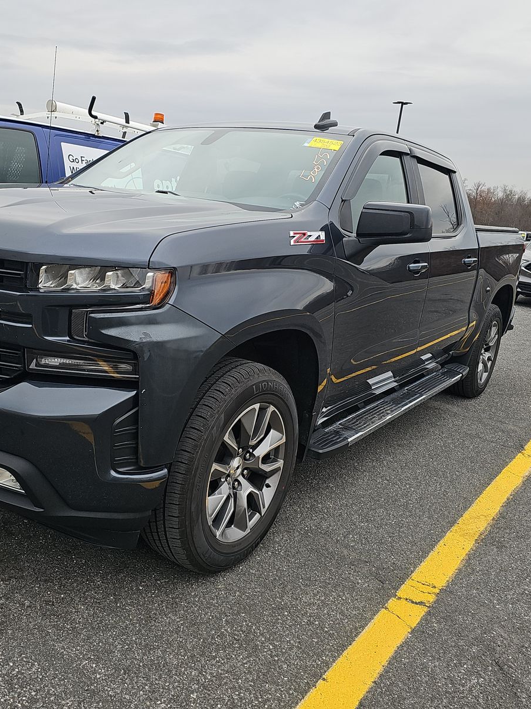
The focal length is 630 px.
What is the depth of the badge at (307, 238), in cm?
233.5
